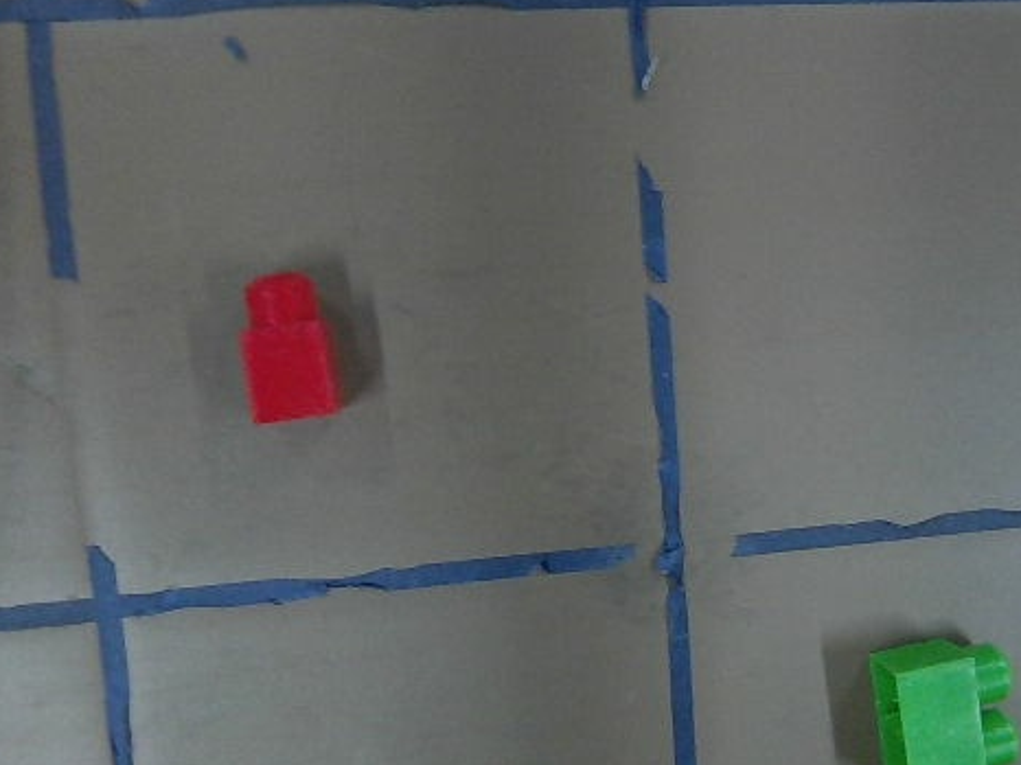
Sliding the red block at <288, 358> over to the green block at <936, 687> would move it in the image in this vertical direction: down.
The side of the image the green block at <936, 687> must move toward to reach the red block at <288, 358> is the left.
